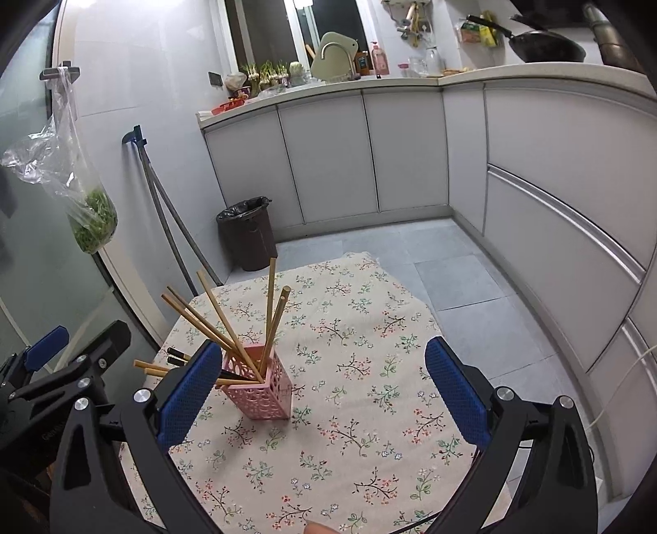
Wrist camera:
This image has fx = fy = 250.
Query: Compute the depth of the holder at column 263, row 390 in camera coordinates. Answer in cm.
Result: Around 28.8 centimeters
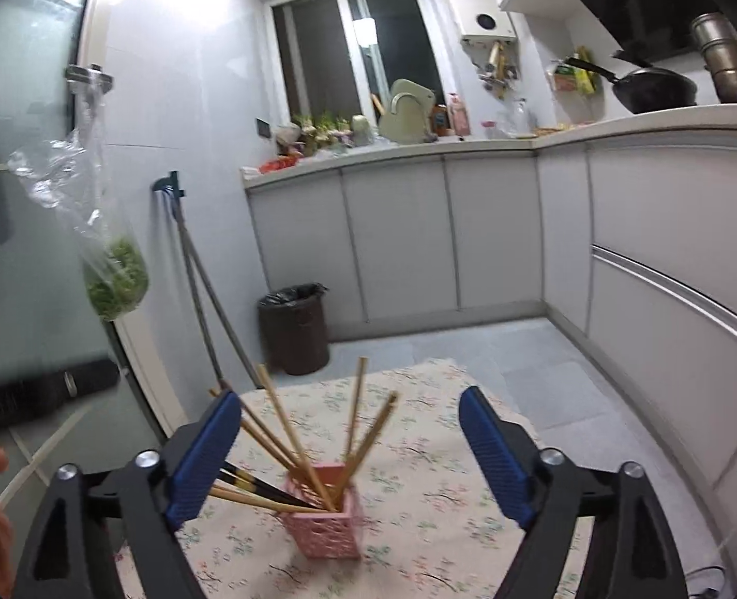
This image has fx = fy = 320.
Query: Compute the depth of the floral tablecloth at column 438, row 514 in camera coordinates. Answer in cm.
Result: Around 31.9 centimeters
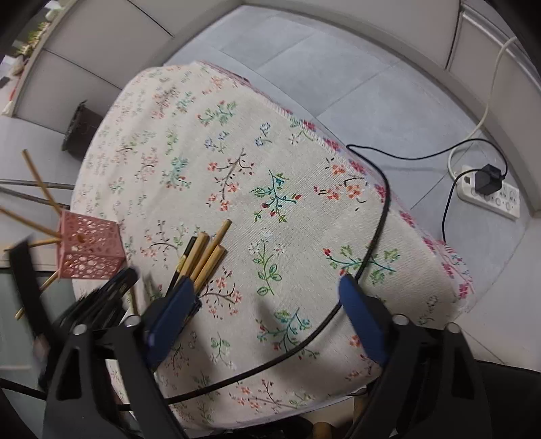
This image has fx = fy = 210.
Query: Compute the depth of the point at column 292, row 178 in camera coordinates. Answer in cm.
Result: Around 16.2 centimeters
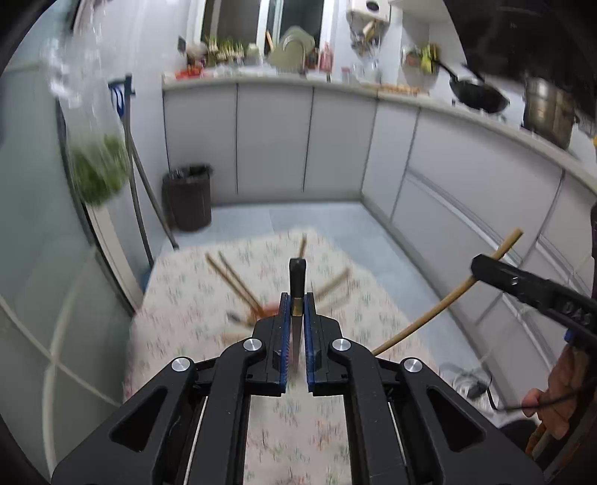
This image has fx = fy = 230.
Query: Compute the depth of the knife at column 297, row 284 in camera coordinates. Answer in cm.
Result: Around 12.6 centimeters
